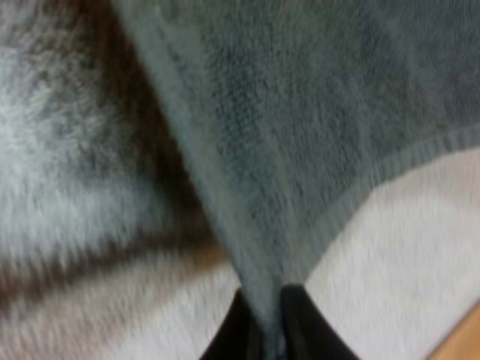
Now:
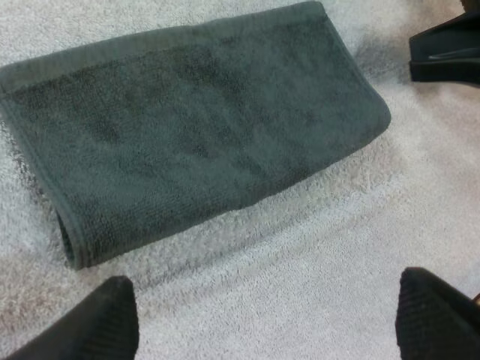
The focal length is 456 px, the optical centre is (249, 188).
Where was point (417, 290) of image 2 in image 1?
on the gripper
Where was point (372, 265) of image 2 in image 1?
[439, 189]
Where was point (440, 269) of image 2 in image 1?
out of view
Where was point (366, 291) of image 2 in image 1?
[425, 224]
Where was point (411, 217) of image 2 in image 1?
out of view
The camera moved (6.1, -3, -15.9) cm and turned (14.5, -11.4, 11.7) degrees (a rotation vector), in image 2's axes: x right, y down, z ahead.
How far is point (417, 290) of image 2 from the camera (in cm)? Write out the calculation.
Same point in image 1: it moves with the camera, so can't triangulate
Estimated depth ≈ 8.9 cm
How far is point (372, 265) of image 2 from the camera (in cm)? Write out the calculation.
Same point in image 1: (439, 189)
Lens distortion: small
Without the rotation = (439, 189) rotated by (-14.5, 11.4, -11.7) degrees = (571, 258)
Shift in x = 571 - 372 = 199 px
Pixels from centre = 571 - 249 = 322 px
Depth = (focal length × move right - pixels from centre × move ahead) / shift = (456 × 6.1 - 322 × (-15.9)) / 199 = (2781.6 - (-5119.8)) / 199 = 7901.4 / 199 = 39.7 cm
